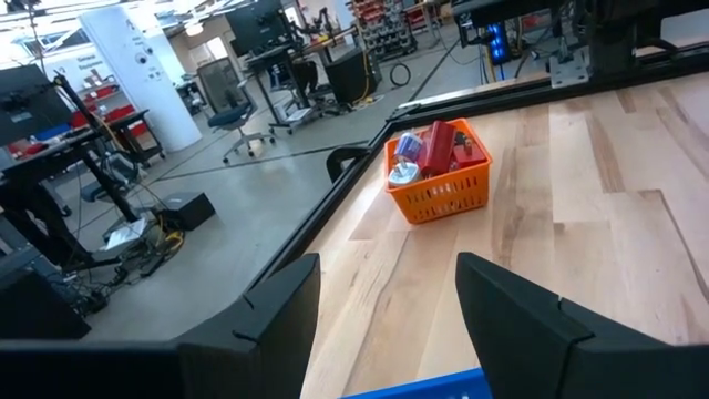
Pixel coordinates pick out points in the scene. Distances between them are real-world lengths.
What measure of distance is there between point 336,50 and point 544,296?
512.2 centimetres

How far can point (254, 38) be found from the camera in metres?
3.731

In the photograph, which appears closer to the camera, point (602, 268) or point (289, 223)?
point (602, 268)

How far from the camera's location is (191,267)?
7.889ft

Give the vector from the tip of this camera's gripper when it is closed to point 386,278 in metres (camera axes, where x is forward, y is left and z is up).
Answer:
(0.243, -0.018, -0.055)

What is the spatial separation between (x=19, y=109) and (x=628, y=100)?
3.244 metres

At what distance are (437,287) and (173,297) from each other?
2238 mm

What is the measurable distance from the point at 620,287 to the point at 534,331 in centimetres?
24.6

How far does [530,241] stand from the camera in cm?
32.7

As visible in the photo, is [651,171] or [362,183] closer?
[651,171]

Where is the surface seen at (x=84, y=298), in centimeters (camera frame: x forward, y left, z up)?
(235.3, 180.9, -63.5)

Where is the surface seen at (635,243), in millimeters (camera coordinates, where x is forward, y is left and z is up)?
(283, -221, -32)

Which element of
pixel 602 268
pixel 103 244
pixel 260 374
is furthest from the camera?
pixel 103 244

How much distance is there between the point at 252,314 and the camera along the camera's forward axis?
0.219ft

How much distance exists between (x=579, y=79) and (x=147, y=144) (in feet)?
19.581

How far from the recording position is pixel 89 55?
4719mm

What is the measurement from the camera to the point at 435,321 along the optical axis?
0.287 m

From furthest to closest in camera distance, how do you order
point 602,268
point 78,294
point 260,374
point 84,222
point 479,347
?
point 84,222
point 78,294
point 602,268
point 479,347
point 260,374

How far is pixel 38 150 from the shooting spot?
2.821 meters

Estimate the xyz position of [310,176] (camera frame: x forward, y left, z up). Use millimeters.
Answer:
(3010, 394, 217)

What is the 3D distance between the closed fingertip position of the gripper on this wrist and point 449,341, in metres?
0.187

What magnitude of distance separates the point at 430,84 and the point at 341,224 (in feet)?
12.255

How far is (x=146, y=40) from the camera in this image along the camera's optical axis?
469.7 centimetres

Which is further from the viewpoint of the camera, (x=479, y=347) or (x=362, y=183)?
(x=362, y=183)

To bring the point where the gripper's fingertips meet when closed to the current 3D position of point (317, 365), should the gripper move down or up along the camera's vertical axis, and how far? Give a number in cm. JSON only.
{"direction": "down", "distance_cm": 11.3}

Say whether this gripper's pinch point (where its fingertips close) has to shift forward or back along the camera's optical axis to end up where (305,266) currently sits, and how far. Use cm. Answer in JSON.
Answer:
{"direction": "back", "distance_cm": 1.7}

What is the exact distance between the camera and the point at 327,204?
50.7 centimetres
